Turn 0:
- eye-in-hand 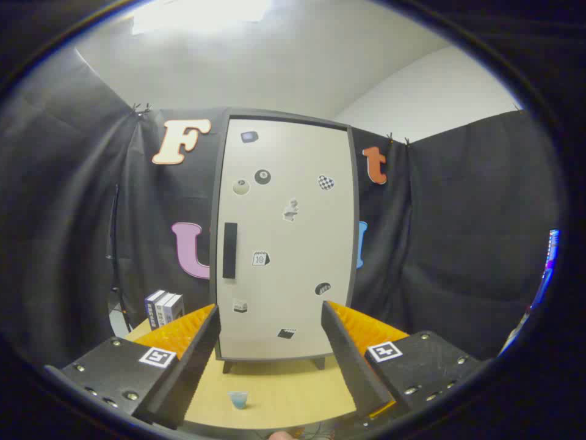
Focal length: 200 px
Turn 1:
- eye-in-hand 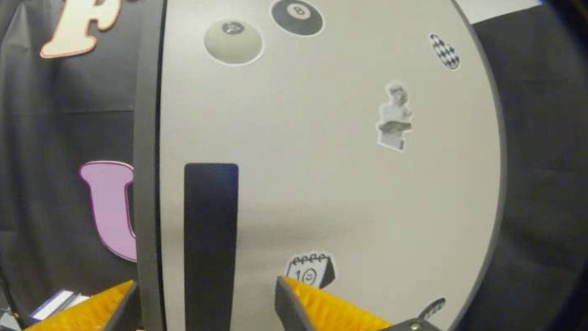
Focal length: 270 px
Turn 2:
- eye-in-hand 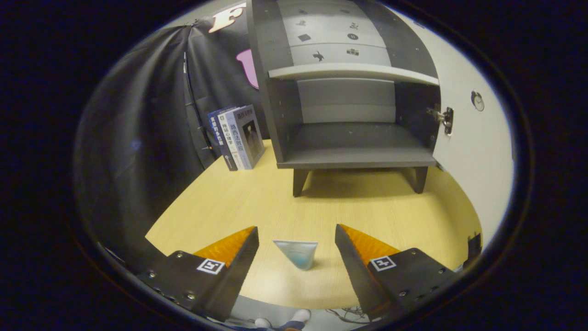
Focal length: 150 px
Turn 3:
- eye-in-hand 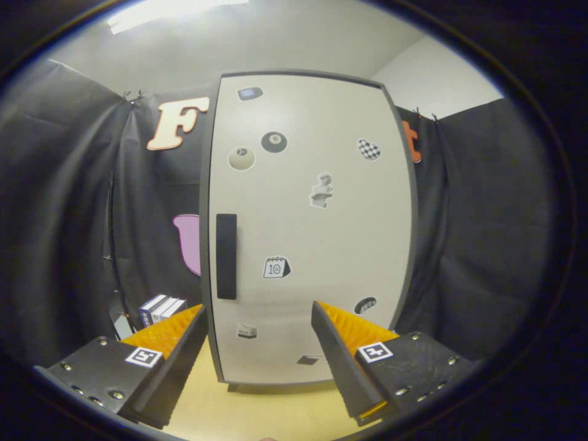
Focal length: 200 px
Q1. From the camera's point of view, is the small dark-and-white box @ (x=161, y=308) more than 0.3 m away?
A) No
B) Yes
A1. B

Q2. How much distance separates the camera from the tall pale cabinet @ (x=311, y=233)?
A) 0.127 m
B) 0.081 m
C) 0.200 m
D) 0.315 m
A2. D

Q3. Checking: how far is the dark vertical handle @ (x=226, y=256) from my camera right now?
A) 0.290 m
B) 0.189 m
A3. A

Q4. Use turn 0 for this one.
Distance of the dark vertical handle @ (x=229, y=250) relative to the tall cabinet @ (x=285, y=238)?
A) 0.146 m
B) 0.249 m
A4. A

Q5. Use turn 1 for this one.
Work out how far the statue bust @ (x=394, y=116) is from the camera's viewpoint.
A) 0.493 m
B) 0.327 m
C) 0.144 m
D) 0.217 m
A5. D

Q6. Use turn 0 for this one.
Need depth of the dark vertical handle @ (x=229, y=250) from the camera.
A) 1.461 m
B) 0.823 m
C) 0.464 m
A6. C

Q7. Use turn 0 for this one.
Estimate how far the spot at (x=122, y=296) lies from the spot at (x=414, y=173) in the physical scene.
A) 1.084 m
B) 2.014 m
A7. B

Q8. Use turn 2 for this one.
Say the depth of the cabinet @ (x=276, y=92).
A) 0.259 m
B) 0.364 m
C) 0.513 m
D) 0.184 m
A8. A

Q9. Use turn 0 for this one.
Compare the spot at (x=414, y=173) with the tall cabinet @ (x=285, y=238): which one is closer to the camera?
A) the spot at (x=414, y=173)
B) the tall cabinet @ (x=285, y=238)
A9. B

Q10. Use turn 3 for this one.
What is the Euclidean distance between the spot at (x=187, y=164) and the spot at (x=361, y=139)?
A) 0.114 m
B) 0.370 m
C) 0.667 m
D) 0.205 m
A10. C

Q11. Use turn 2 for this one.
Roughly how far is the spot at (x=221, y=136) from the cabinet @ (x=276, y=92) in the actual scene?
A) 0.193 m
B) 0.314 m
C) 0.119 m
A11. B

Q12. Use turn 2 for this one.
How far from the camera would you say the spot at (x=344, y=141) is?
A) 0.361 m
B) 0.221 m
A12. A

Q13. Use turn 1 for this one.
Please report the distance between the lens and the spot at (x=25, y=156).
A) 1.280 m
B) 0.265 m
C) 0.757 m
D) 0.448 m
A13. D

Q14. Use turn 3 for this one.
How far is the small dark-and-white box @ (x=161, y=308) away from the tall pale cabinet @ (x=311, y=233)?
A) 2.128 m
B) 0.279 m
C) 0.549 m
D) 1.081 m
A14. C

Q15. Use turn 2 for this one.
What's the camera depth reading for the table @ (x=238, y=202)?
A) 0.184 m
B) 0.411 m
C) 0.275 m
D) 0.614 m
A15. B

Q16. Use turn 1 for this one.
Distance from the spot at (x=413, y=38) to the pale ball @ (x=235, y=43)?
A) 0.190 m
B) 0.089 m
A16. A

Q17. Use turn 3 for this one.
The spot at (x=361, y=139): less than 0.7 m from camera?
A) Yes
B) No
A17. A

